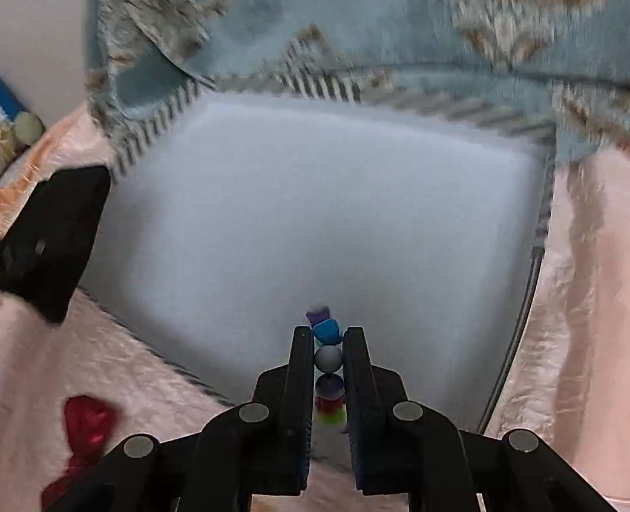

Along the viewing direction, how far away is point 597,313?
144 mm

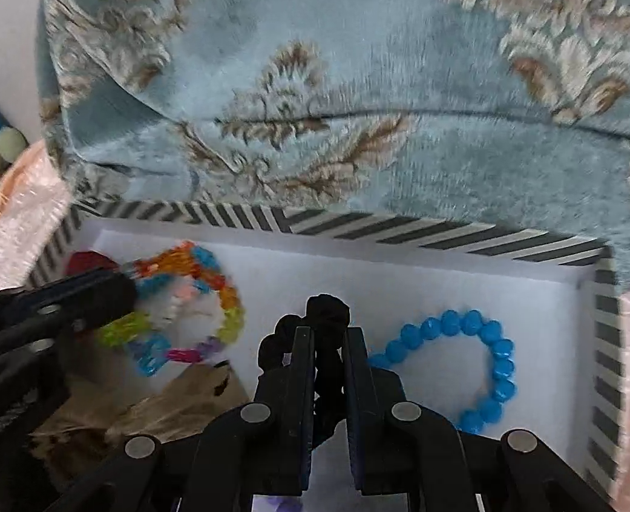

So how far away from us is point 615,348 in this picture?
99 mm

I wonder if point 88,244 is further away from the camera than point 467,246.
yep

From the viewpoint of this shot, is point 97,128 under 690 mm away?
yep

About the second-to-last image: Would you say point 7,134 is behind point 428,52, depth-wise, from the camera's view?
yep

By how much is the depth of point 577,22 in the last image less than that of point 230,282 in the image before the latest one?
105 mm

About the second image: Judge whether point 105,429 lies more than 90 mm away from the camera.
yep

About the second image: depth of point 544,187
169 mm

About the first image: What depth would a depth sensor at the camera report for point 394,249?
215 mm

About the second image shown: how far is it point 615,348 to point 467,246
76 mm

